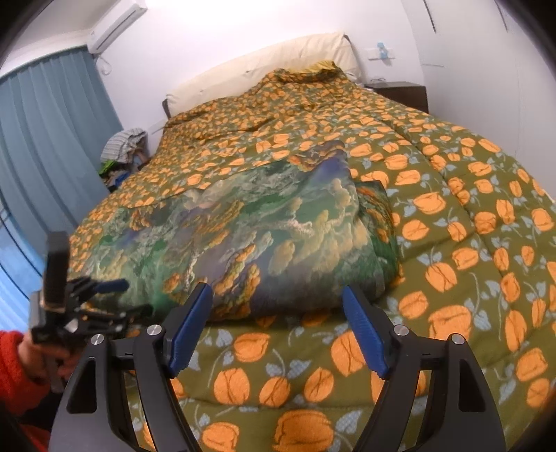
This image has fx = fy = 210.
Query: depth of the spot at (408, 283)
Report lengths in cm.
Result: Estimated at 19.0 cm.
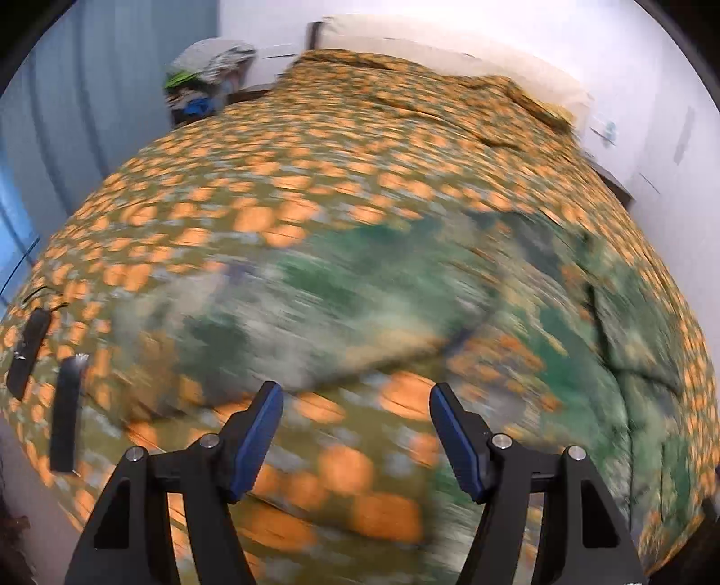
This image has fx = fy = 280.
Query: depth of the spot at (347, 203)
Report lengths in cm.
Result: Estimated at 39.2 cm.
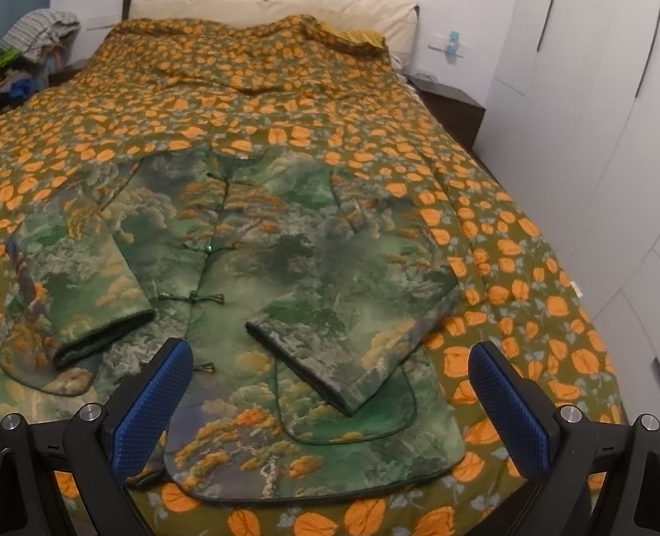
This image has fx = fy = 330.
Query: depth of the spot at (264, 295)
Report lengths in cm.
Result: Estimated at 37.5 cm.
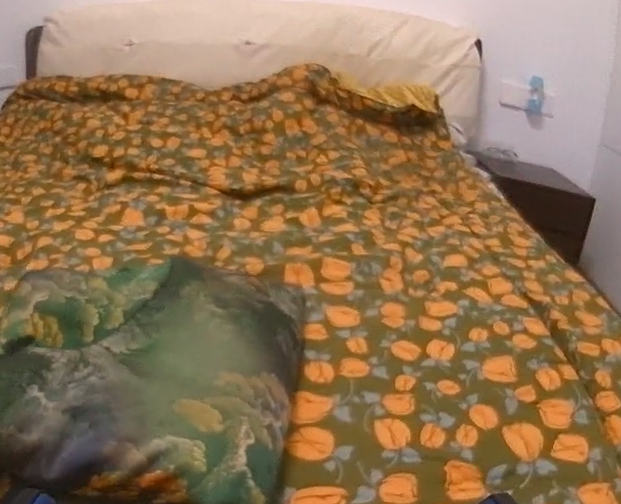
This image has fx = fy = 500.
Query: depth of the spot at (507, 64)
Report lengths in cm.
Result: Estimated at 178.1 cm.
